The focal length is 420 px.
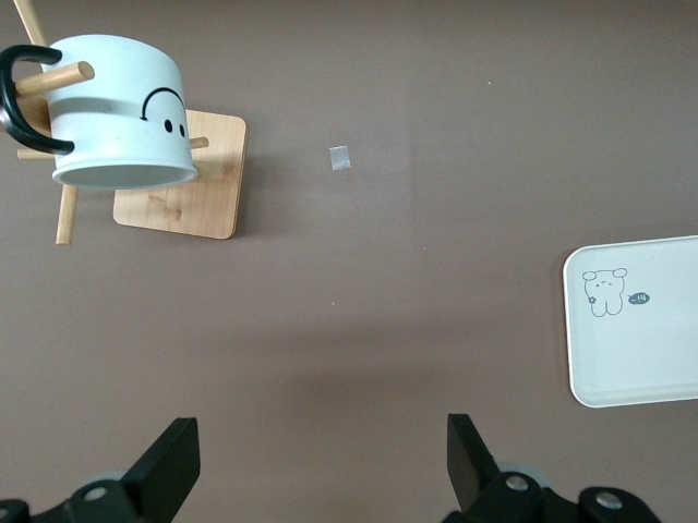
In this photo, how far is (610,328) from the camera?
1.840 feet

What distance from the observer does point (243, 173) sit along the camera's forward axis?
55.6cm

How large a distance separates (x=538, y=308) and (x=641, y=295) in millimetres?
139

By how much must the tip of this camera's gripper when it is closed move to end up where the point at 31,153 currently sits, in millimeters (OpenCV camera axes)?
(-287, -167, 224)

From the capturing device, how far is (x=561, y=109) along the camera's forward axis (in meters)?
0.545

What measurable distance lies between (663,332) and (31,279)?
33.69 inches

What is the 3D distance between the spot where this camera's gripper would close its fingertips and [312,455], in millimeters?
460

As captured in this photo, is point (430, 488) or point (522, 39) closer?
point (522, 39)

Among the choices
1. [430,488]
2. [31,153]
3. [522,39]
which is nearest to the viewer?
[31,153]

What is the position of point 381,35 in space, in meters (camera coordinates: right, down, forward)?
(0.037, -0.298, 0.542)

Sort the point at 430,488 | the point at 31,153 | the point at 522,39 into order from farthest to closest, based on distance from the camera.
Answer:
the point at 430,488 → the point at 522,39 → the point at 31,153

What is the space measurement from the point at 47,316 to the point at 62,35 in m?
0.374

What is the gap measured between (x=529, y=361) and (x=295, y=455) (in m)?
0.344

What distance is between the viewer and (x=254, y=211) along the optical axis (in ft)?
1.833

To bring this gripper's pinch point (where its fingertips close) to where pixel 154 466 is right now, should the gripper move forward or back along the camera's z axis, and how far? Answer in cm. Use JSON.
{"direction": "back", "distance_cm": 4.7}

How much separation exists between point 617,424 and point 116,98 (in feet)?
2.220

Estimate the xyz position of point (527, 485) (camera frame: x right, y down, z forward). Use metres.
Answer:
(0.042, 0.053, 0.102)

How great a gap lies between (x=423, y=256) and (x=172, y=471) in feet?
1.513

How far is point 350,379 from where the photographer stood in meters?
0.570

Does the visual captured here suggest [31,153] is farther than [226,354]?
No

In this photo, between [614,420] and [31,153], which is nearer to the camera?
[31,153]

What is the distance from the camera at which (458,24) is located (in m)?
0.540

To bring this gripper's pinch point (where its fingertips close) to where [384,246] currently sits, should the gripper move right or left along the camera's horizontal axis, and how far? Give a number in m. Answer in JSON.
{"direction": "right", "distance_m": 0.052}

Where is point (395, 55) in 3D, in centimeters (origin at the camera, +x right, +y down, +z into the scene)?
(5.5, -27.3, 54.4)

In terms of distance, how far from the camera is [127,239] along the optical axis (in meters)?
0.563

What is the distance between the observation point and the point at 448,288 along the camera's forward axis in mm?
561

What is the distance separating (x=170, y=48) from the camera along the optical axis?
1.795 ft
